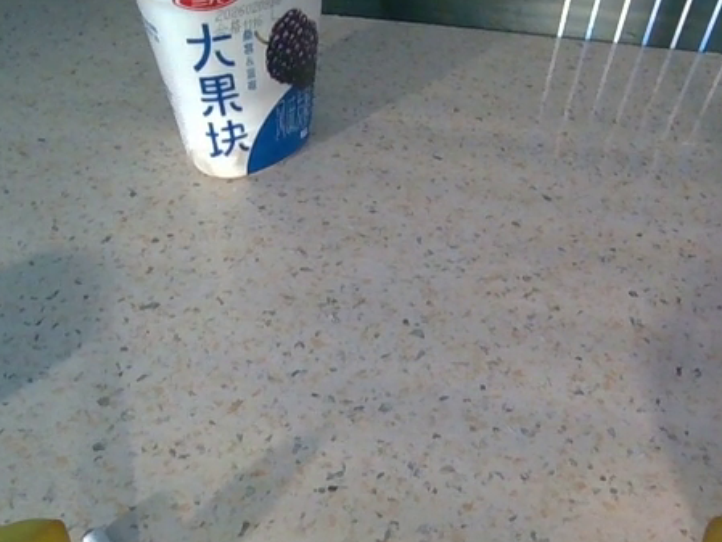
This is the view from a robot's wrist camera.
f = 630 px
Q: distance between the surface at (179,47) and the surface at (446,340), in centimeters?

15.0 centimeters

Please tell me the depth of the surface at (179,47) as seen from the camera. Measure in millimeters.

247 millimeters

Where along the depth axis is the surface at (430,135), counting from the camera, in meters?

0.332 meters

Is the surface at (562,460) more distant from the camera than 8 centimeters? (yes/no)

Yes

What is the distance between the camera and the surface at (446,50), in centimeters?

40.8 centimeters

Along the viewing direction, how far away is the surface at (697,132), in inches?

13.5 inches

